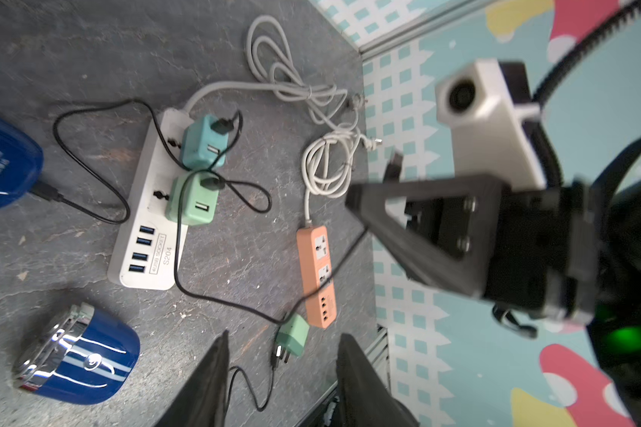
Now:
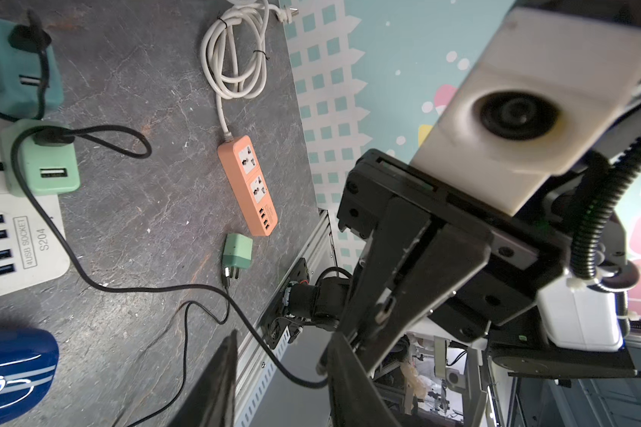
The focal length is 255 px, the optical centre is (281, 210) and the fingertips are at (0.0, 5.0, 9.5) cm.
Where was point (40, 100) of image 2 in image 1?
[215, 160]
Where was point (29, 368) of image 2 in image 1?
[117, 359]
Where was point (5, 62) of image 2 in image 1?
[204, 136]
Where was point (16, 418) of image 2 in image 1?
[83, 406]
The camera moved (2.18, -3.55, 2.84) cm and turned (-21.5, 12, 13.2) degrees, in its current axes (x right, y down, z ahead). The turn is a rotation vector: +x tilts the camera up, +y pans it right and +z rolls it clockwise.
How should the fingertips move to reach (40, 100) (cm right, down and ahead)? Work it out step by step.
In image 1: (215, 160)
Lens distortion: small
Without the rotation = (215, 160) rotated by (21.5, -12, -13.2) degrees = (112, 66)
Disparity in x = 112 − 40 = 72 px
Pixels from centre = 112 − 281 = -169 px
Depth = (focal length × move right − pixels from centre × move ahead) ÷ disparity = (255 × 2.18 − (-169) × 2.84) ÷ 72 = (555.9 − (-479.96)) ÷ 72 = 1035.86 ÷ 72 = 14.4 cm
Right of the camera ≈ -13.7 cm
Down from the camera ≈ -5.9 cm
From the fingertips = (right, down, depth) − fingertips = (-13.7, -5.9, 14.4) − (0.0, 5.0, 9.5) = (-13.7, -10.9, 4.9) cm
Between the fingers? no
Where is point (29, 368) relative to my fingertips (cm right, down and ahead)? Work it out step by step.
In image 1: (117, 359)
Lens distortion: small
Without the rotation = (117, 359) rotated by (21.5, -12, -13.2) degrees = (96, 299)
Disparity in y = 299 − 368 = -69 px
Pixels from centre = 299 − 210 = 89 px
Depth = (focal length × move down − pixels from centre × move ahead) ÷ disparity = (255 × (-3.55) − 89 × 2.84) ÷ (-69) = (-905.25 − 252.76) ÷ (-69) = -1158.01 ÷ (-69) = 16.8 cm
Right of the camera ≈ -16.7 cm
Down from the camera ≈ 9.8 cm
From the fingertips = (right, down, depth) − fingertips = (-16.7, 9.8, 16.8) − (0.0, 5.0, 9.5) = (-16.7, 4.8, 7.3) cm
Between the fingers? no
